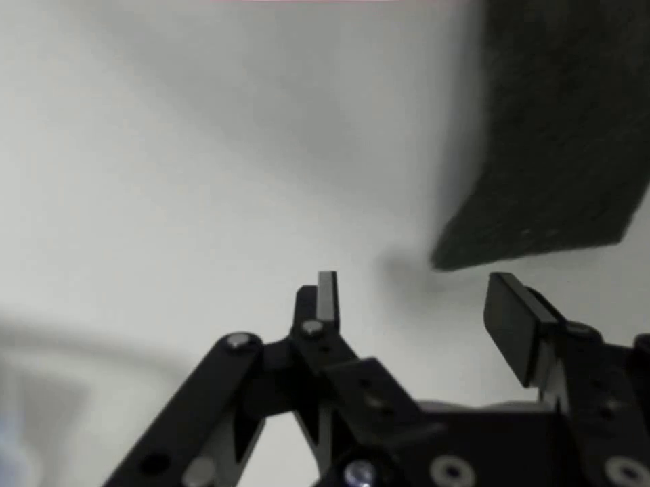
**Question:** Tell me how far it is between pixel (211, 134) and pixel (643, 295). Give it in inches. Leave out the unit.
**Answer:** 12.3

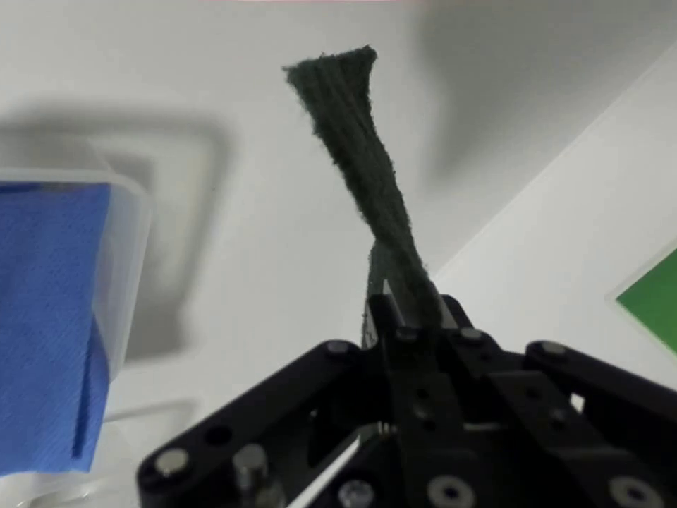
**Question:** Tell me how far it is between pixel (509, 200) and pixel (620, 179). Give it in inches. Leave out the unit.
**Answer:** 4.1

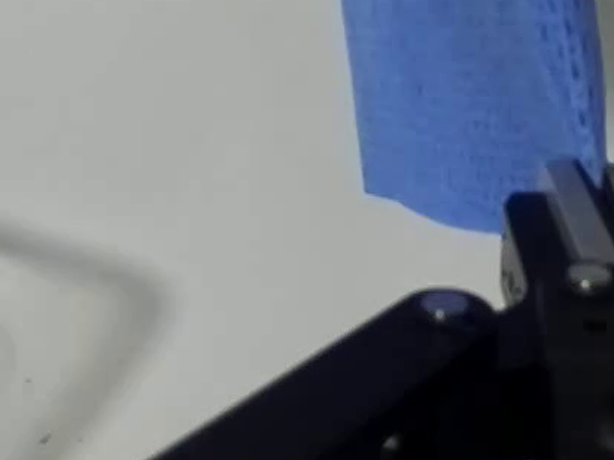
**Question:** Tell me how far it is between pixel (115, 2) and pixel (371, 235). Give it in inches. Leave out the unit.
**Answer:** 6.4

